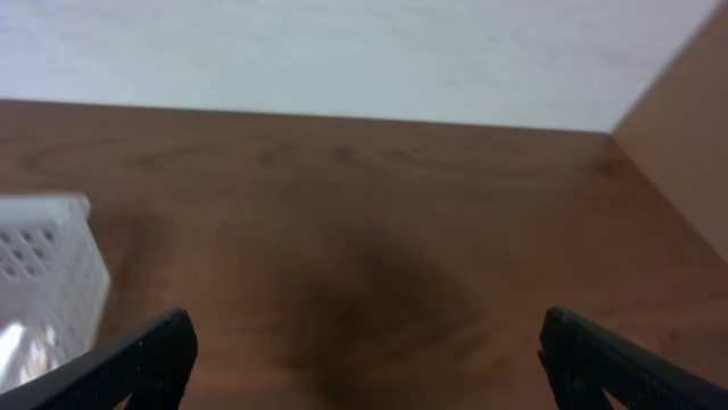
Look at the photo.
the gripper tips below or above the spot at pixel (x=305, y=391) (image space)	Above
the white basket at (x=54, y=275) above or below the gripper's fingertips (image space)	Above
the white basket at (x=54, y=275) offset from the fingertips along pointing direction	4 in
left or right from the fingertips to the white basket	Left
